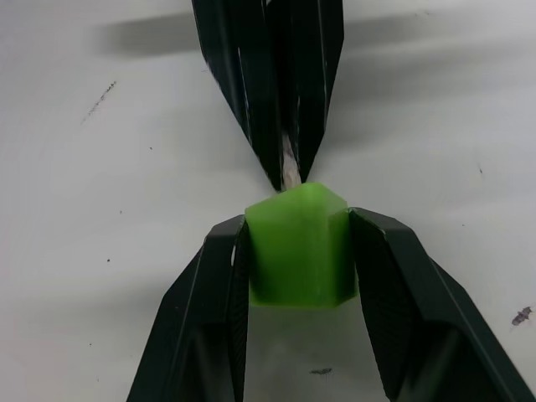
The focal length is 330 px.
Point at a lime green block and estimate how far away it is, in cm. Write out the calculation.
Pixel: (304, 268)
Endpoints: (297, 188), (304, 306)
Span in the image = √((304 - 297)² + (306 - 188)²) = 118 px
Actual span ≈ 2.9 cm
Distance from the camera = focal length · actual span / span in the image = 330 · 2.9 / 118 = 8.1 cm
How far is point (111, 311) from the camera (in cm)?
9.4
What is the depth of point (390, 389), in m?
0.070
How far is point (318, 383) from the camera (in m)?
0.087
